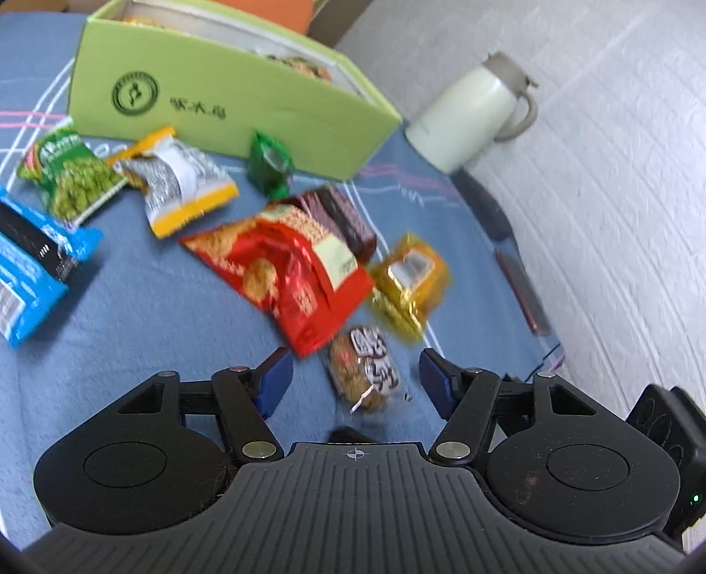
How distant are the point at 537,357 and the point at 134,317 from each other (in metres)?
0.45

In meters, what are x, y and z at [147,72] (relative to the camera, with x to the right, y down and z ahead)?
(-0.139, -0.134, 0.149)

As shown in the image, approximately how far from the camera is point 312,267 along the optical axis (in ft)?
0.61

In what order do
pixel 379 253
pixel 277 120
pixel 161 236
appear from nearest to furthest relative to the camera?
pixel 161 236 → pixel 277 120 → pixel 379 253

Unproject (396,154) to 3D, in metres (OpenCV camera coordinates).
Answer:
(0.057, -0.194, 0.493)

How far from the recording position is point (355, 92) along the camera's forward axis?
1.068 ft

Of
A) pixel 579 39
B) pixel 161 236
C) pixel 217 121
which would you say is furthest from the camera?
pixel 579 39

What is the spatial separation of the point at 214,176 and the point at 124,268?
0.08 m

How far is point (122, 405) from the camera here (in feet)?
0.22

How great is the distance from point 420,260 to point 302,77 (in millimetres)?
171

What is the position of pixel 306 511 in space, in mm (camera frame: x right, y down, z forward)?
(-9, 40, 45)

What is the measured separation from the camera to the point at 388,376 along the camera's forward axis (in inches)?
7.23

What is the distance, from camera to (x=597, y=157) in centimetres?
45.0

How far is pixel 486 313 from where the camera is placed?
0.37 metres

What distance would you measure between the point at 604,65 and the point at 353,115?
57.4 centimetres

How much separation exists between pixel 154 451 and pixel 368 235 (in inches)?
8.88

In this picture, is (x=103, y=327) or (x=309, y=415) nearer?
(x=103, y=327)

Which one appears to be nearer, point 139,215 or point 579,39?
point 139,215

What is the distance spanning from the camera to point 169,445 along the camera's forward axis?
0.186ft

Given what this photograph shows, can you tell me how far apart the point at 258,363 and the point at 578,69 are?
0.73 metres

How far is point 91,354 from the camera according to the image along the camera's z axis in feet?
0.36

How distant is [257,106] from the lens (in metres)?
0.22

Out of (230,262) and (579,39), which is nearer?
(230,262)
